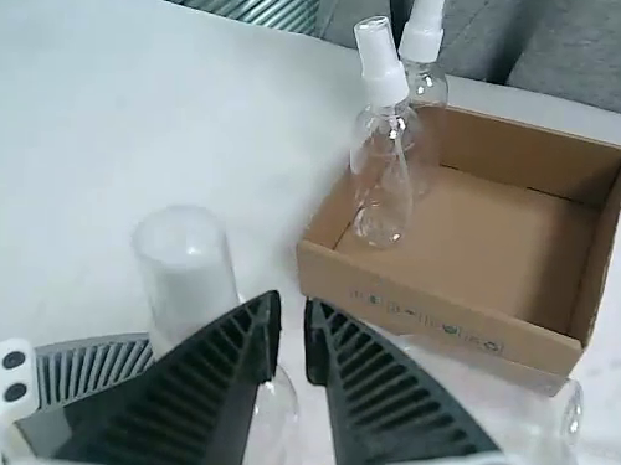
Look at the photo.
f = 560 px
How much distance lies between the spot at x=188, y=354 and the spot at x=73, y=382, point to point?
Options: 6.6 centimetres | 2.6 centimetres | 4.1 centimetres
6.6 centimetres
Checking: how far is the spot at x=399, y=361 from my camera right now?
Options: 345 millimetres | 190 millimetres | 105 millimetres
105 millimetres
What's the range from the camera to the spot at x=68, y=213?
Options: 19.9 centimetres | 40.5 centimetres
40.5 centimetres
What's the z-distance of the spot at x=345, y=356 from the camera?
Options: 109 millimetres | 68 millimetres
109 millimetres
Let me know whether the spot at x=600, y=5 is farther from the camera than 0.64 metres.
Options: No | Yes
No
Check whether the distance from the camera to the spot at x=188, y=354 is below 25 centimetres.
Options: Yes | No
Yes
